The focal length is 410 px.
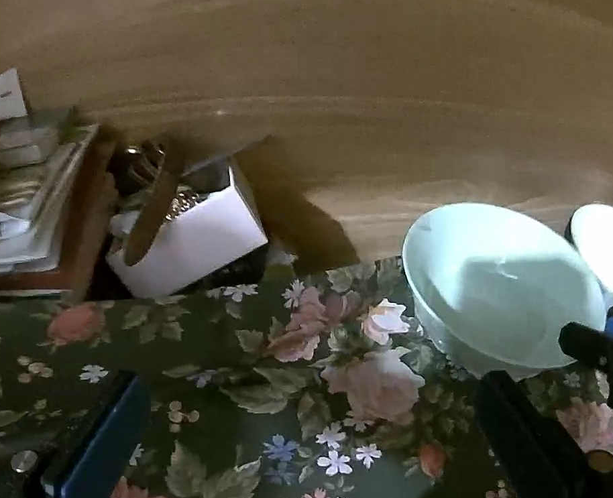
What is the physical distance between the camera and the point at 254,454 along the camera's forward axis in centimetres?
18.7

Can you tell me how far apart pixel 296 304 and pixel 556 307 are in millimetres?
189

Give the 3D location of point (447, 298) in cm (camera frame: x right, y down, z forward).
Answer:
(10.2, 3.5, 28.4)

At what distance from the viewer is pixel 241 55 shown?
196 millimetres

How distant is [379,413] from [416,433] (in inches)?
0.94

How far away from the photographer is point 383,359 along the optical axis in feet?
0.782

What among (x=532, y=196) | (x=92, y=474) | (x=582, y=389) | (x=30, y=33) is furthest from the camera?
(x=532, y=196)

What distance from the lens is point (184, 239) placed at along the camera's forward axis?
0.583 feet

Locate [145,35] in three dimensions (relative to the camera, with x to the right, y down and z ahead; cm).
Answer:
(-8.2, -10.9, 17.8)

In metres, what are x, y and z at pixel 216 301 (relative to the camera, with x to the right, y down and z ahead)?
(-0.039, 0.023, 0.176)

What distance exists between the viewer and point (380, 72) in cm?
21.4

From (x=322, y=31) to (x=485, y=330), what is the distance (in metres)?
0.217

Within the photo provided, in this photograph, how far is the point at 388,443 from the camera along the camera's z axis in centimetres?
19.6

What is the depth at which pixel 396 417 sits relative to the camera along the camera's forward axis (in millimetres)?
207

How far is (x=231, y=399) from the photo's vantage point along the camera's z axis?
0.209 m

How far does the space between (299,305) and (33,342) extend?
129mm

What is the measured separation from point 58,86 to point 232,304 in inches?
6.04

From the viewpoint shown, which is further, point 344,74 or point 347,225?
point 347,225

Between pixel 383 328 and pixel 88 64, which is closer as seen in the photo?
pixel 88 64

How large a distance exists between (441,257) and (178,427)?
20.6 centimetres

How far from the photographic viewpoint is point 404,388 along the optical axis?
0.221m

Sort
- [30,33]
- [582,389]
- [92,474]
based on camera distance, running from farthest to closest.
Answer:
[582,389] > [30,33] > [92,474]

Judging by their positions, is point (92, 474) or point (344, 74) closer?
point (92, 474)
